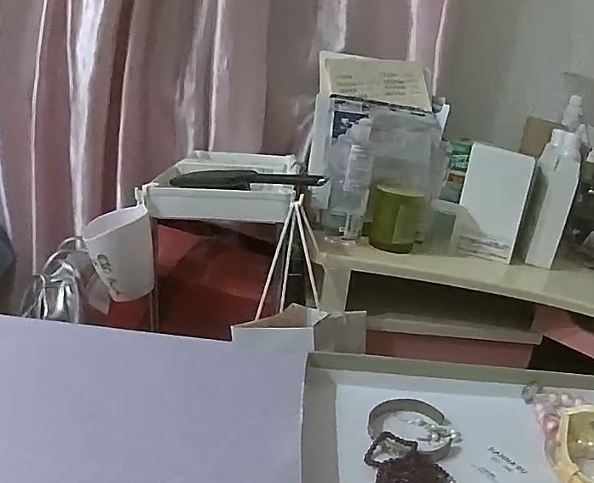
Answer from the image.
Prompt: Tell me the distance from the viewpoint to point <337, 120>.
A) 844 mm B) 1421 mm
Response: A) 844 mm

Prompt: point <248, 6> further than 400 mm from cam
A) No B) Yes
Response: B) Yes

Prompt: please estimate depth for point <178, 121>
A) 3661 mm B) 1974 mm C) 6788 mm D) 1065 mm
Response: D) 1065 mm

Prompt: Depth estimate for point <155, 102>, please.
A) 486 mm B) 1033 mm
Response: B) 1033 mm

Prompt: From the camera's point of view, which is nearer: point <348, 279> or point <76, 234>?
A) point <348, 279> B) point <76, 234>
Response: A) point <348, 279>

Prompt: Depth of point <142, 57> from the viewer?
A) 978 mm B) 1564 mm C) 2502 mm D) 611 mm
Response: A) 978 mm

